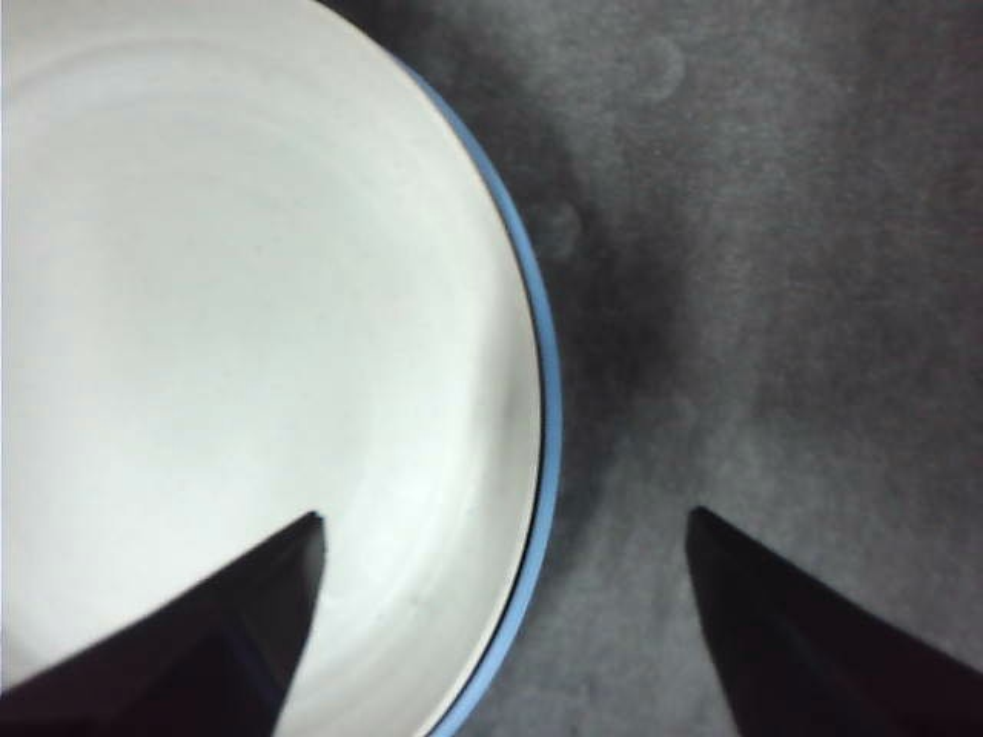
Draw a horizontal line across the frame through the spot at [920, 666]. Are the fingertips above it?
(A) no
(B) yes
(B)
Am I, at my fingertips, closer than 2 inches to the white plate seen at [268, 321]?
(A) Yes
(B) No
(B)
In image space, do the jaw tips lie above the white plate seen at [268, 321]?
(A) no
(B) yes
(A)
